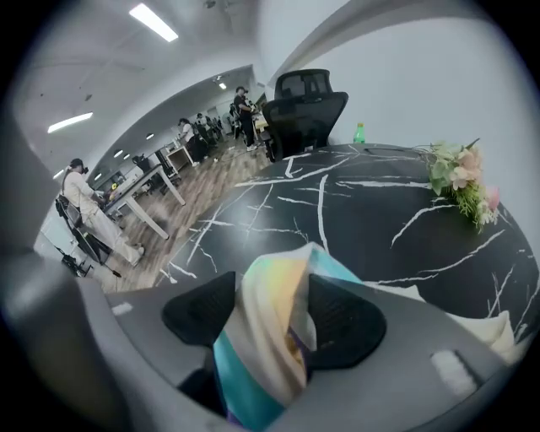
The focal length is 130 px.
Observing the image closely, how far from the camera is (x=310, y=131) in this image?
76.3 cm

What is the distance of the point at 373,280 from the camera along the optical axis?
9.2cm

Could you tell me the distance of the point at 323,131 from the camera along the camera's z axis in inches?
30.93

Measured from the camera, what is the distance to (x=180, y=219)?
5.106 ft

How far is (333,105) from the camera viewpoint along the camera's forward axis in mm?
574

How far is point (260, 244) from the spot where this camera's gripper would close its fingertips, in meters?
0.050

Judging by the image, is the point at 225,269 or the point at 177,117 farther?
the point at 177,117

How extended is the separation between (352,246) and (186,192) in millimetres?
2759

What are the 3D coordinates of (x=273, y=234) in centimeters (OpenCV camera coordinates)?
(0.1, 2.9, 15.9)

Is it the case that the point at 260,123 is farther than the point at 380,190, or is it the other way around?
the point at 260,123

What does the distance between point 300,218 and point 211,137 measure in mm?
5031

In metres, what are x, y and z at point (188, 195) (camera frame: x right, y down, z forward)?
(-1.542, -0.303, 2.060)

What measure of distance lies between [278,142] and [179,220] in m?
1.645

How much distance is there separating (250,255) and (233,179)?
6.898ft

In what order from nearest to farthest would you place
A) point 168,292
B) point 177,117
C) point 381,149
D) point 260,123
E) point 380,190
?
1. point 168,292
2. point 380,190
3. point 381,149
4. point 260,123
5. point 177,117

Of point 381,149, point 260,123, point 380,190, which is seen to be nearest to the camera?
point 380,190

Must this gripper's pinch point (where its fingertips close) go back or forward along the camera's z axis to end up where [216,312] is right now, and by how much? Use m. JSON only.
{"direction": "back", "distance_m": 0.046}

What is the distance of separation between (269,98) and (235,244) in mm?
3957

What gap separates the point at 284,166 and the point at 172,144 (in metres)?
5.126

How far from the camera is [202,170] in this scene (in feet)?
9.750

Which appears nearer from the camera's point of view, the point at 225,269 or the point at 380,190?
the point at 225,269

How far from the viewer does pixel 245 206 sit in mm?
216

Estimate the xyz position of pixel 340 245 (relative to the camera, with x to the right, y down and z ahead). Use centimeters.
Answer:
(7.4, 3.6, 12.8)

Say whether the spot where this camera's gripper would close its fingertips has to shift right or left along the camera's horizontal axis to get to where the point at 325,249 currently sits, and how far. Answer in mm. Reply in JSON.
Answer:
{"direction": "right", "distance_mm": 63}

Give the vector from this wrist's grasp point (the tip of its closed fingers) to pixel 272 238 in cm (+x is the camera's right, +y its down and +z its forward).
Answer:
(0.6, -2.0, 5.0)

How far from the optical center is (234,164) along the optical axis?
2564 mm

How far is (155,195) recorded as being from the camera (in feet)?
8.926
